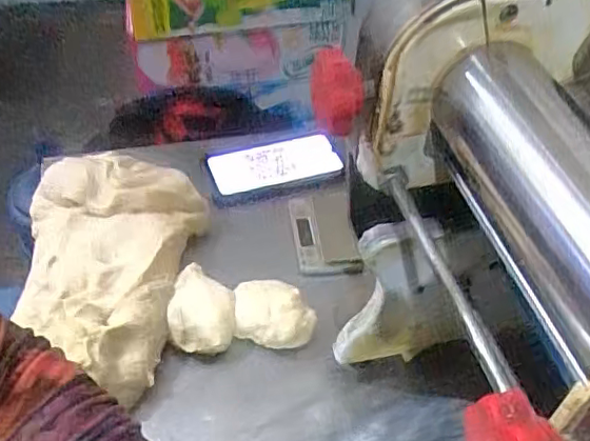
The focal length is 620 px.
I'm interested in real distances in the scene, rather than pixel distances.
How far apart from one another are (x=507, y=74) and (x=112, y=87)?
3.079ft

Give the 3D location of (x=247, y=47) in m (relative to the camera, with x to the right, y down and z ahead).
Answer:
(-0.082, -0.293, 1.063)

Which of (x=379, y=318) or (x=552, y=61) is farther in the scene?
(x=379, y=318)

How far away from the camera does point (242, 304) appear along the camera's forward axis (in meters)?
0.59

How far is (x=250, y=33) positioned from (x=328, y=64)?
15.0cm

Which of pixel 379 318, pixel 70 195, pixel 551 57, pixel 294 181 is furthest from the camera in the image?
pixel 294 181

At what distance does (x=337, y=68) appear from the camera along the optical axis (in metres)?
1.14

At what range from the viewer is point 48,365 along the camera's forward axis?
285mm

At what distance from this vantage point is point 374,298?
50.0 centimetres

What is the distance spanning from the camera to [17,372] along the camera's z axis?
27.6cm

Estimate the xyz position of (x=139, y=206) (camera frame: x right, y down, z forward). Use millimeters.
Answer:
(-162, -14, 640)

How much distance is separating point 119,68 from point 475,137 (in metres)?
0.81

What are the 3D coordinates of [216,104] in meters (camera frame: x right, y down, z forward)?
(-0.136, -0.200, 1.078)

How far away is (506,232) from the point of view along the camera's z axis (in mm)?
440

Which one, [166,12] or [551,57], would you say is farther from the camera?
[166,12]

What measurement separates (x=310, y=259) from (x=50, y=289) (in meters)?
0.26

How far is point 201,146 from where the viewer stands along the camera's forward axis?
0.79 m

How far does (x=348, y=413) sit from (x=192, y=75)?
0.72m

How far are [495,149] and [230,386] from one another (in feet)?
1.03

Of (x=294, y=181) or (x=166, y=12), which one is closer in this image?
(x=294, y=181)

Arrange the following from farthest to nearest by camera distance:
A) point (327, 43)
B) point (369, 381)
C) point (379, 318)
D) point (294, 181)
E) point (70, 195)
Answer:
point (327, 43), point (294, 181), point (70, 195), point (369, 381), point (379, 318)

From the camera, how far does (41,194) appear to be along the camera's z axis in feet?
2.21

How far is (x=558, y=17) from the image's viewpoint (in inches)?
13.02
